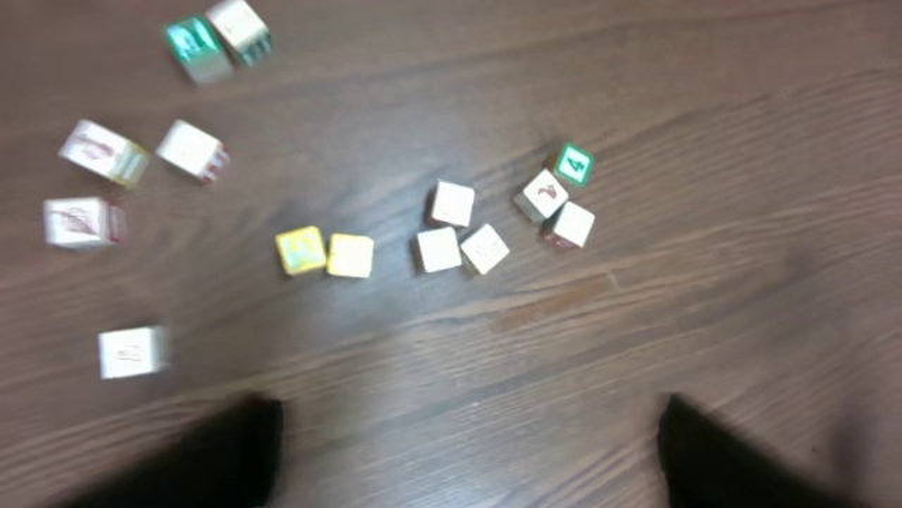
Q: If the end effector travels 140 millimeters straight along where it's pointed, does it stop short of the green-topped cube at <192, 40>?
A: yes
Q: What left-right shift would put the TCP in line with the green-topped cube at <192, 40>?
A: left 187 millimeters
